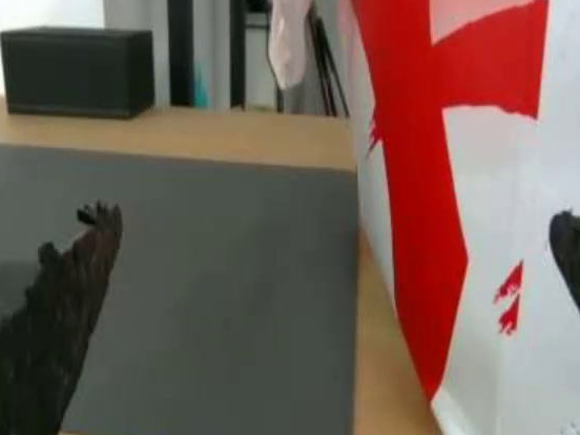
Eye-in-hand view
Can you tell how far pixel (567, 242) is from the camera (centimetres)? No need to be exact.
about 12 centimetres
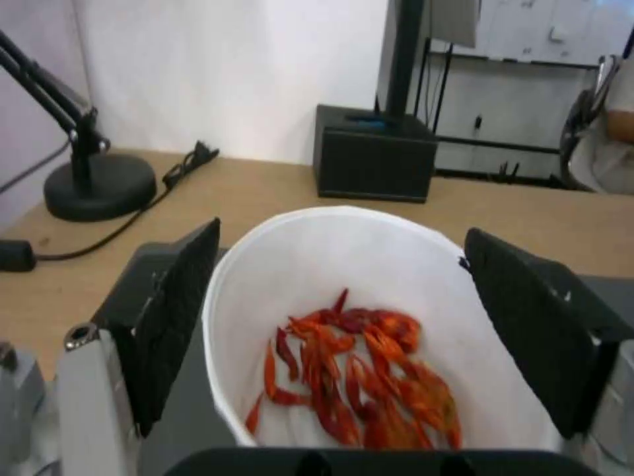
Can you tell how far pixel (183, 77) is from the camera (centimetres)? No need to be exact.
about 63 centimetres
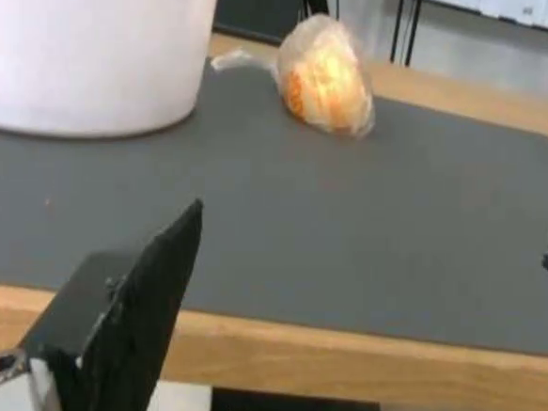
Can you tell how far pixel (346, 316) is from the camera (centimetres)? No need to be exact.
about 22 centimetres
